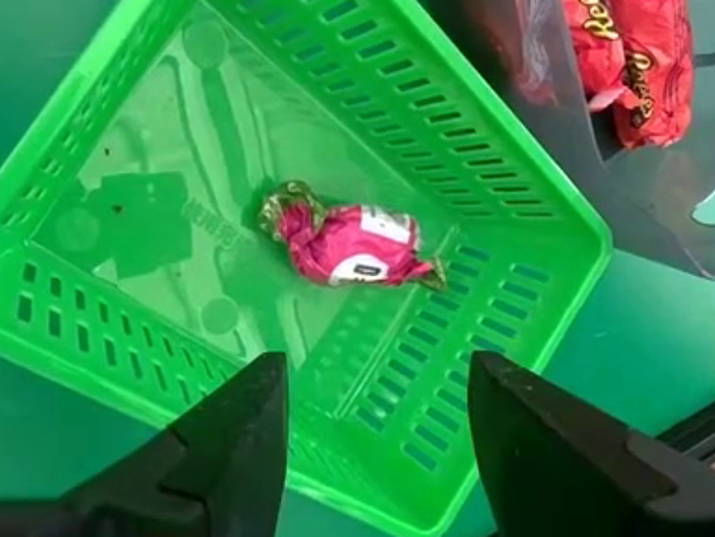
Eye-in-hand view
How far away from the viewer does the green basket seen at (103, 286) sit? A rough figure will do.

The camera sees the green basket seen at (103, 286) at a depth of 0.17 meters.

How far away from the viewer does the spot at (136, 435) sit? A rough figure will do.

The camera sees the spot at (136, 435) at a depth of 0.18 meters.

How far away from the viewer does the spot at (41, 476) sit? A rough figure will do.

The camera sees the spot at (41, 476) at a depth of 0.17 meters.

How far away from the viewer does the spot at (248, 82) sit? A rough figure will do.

The camera sees the spot at (248, 82) at a depth of 0.18 meters.

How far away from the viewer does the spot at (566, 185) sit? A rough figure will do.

The camera sees the spot at (566, 185) at a depth of 0.18 meters.

